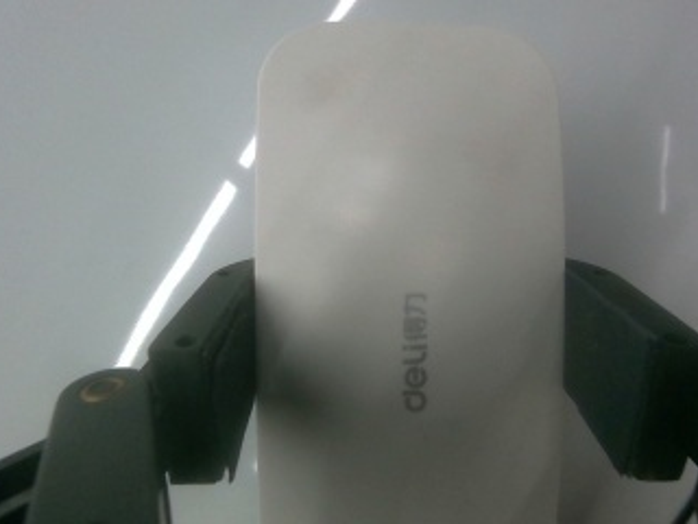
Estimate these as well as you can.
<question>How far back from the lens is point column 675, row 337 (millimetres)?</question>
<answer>66 mm</answer>
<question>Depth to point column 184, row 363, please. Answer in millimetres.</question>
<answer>69 mm</answer>
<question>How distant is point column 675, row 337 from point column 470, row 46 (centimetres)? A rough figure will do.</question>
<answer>6 cm</answer>
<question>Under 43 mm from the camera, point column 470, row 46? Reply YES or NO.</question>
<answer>NO</answer>
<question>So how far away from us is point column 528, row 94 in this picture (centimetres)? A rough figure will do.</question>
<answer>9 cm</answer>
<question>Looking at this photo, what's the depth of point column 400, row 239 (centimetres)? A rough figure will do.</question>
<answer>9 cm</answer>
